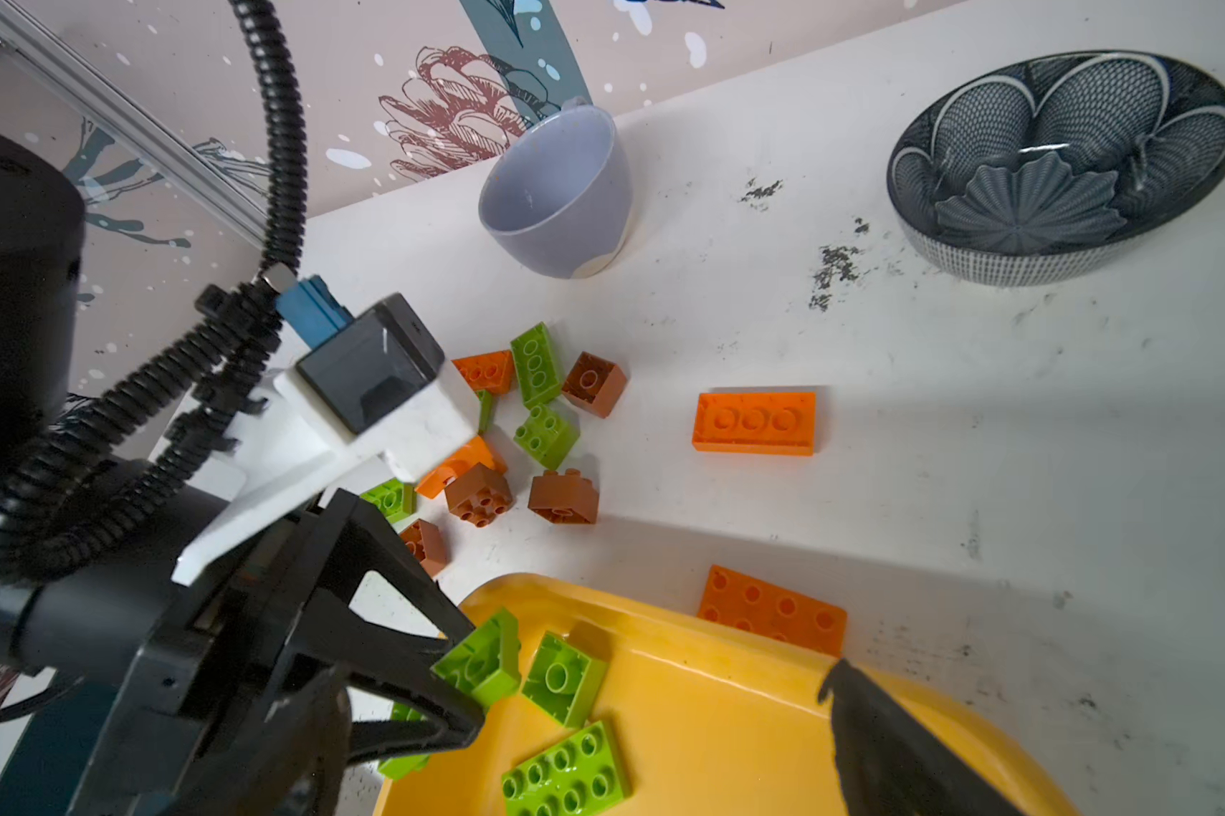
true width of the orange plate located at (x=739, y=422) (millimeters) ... 34
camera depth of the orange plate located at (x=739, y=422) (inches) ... 10.7
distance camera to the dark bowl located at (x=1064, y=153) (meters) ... 0.238
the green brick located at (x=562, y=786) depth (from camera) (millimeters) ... 232
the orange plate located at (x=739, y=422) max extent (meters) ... 0.064
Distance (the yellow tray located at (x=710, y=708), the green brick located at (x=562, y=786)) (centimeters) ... 8.0
